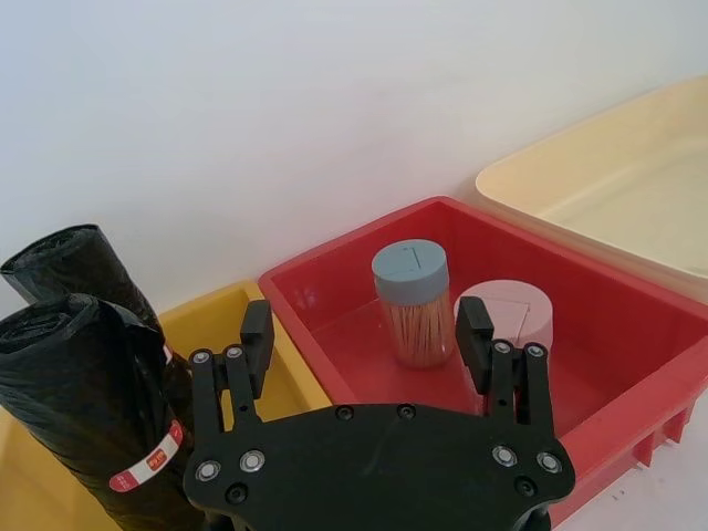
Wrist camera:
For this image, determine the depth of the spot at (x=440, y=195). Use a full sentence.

Relative to the camera, the spot at (x=440, y=195) sits at a depth of 41.3 centimetres.

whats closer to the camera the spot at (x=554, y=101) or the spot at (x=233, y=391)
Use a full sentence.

Comparing how far the spot at (x=554, y=101) and the spot at (x=233, y=391) are from the camera, the nearer is the spot at (x=233, y=391).

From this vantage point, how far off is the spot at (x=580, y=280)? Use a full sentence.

The distance from the camera to the spot at (x=580, y=280) is 28.1 centimetres.

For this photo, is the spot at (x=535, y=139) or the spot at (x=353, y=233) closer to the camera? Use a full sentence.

Between the spot at (x=353, y=233) and the spot at (x=535, y=139), the nearer to the camera turns out to be the spot at (x=353, y=233).

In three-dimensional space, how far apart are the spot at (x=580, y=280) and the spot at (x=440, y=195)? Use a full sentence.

The distance of the spot at (x=580, y=280) from the spot at (x=440, y=195) is about 16.5 centimetres.

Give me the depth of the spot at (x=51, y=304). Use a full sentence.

Relative to the camera, the spot at (x=51, y=304) sits at a depth of 17.3 centimetres.

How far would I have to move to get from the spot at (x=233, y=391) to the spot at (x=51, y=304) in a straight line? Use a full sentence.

From the spot at (x=233, y=391) to the spot at (x=51, y=304) it is 9.2 centimetres.

